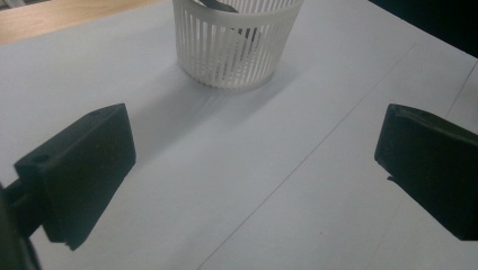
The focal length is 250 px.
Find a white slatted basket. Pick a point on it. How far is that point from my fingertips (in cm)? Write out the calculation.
Where the fingertips would meet: pixel (249, 124), depth ≈ 10.8 cm
White slatted basket: pixel (229, 43), depth ≈ 21.7 cm
Ahead = object depth − fingertip depth = 21.7 − 10.8 = 10.9 cm
Right of the fingertips ≈ -1.3 cm
Down from the fingertips ≈ -7.7 cm
Total distance = √(ahead² + right² + down²) = √(10.9² + (-1.3)² + (-7.7)²) = 13.4 cm
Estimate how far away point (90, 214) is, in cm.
6.5
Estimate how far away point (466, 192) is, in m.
0.061
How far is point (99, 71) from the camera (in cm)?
25.8
